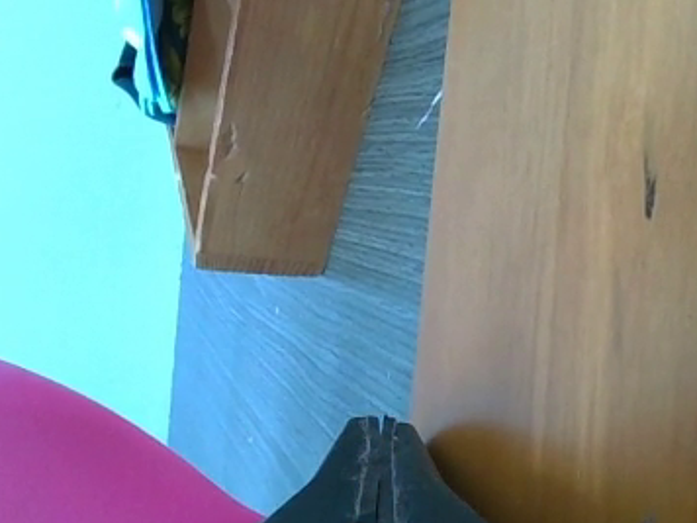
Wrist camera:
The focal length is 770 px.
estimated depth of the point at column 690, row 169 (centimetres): 9.7
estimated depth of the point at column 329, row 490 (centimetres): 10.2
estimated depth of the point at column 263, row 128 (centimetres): 25.3
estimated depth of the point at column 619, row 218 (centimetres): 10.7
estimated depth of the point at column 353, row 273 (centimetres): 26.2
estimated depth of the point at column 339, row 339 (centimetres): 26.9
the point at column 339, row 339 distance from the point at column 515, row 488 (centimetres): 15.0
